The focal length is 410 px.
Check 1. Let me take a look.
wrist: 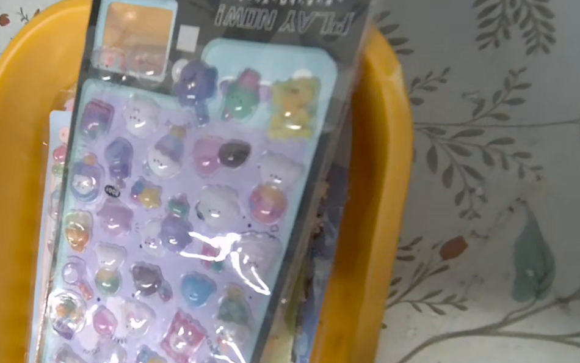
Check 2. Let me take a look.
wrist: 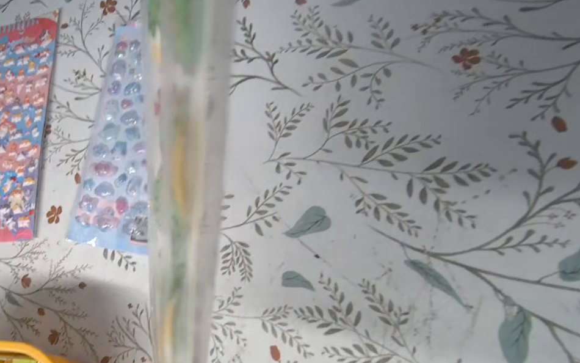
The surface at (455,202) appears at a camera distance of 11.7 inches.
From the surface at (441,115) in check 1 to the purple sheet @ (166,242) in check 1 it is 4.6 inches.
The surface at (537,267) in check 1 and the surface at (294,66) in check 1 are 4.5 inches apart.
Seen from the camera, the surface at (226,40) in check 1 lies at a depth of 5.3 inches.
